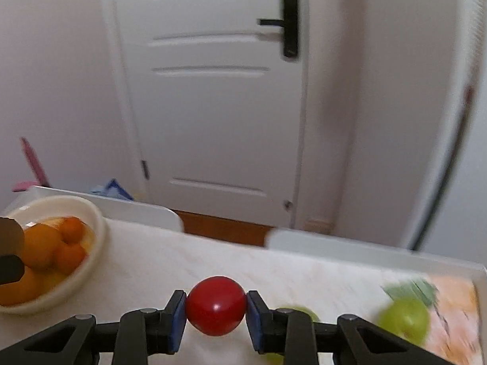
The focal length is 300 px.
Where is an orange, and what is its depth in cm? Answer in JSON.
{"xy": [43, 238], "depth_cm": 29.3}
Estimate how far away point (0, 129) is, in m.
0.71
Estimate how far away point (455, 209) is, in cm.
28.1
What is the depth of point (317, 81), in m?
0.93
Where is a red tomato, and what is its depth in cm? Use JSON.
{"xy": [217, 302], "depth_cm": 12.6}
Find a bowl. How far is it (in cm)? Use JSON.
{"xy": [36, 211], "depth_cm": 38.4}
